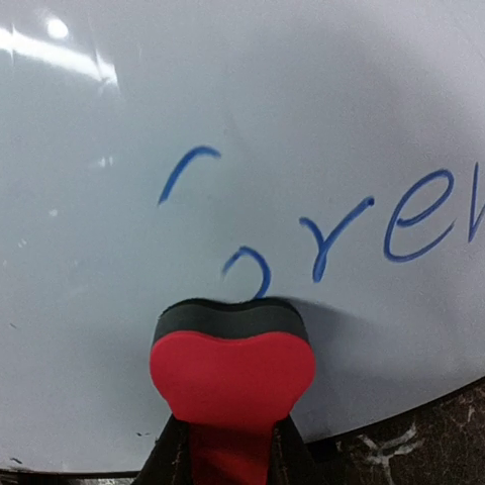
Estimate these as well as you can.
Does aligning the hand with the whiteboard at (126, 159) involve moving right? No
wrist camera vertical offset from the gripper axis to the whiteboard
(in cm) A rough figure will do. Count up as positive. 7
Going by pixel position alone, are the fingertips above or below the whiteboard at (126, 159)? Below
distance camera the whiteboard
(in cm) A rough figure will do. 7
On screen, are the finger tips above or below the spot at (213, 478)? Above
